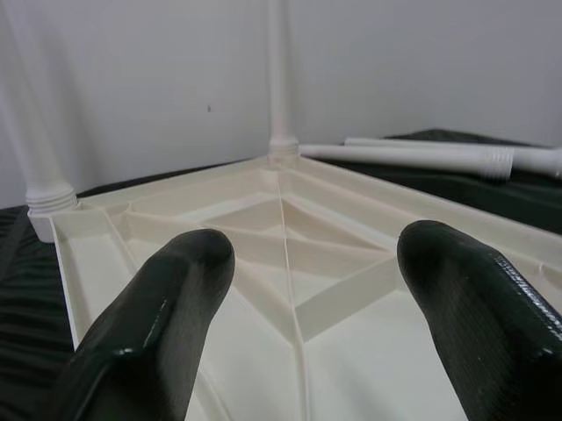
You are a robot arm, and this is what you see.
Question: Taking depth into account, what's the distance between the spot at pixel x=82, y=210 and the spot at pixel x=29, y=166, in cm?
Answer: 6.7 cm

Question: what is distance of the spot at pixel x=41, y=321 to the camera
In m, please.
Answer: It's roughly 0.264 m from the lens.

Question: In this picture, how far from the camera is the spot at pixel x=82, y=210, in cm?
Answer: Around 39.4 cm.

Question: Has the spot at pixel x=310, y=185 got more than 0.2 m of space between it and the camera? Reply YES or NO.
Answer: YES.

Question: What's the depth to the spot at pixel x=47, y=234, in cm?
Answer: It's roughly 38.1 cm from the lens.

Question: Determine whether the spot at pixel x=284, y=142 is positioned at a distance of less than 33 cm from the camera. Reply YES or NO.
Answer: NO.

